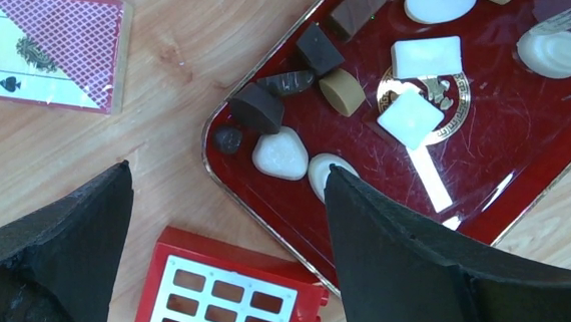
Input: Gripper's leading side when heading for the white block at column 411, row 117, camera view: right or left?
[1] right
[2] left
Output: [1] right
Input: Would a robot that believes the white block at column 411, row 117 is further left than the playing card at column 42, row 45 in this view be mistaken?
[1] no
[2] yes
Output: [2] yes
Input: Would a rule saying the gripper must be to the right of the playing card at column 42, row 45, in the camera's view, be satisfied?
[1] no
[2] yes
Output: [2] yes
